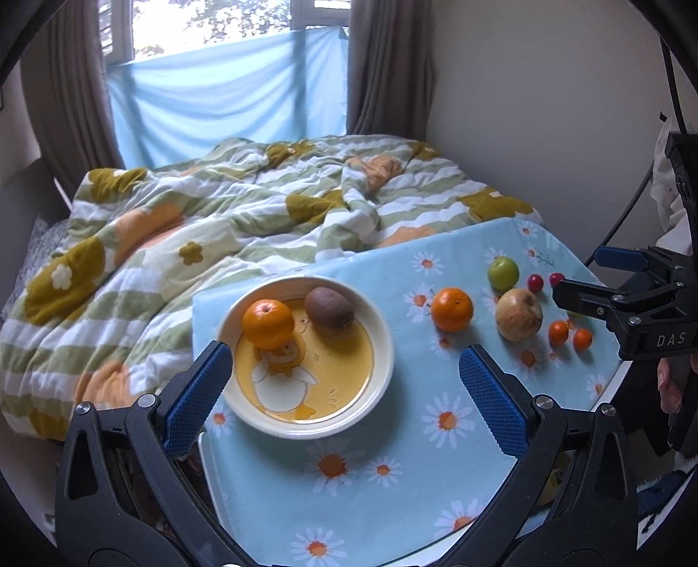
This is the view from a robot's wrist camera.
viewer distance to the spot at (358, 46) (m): 1.017
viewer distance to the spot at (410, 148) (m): 1.138
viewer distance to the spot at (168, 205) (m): 0.676
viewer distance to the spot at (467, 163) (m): 1.180
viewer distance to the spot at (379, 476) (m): 0.207
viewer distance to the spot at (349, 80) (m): 1.178
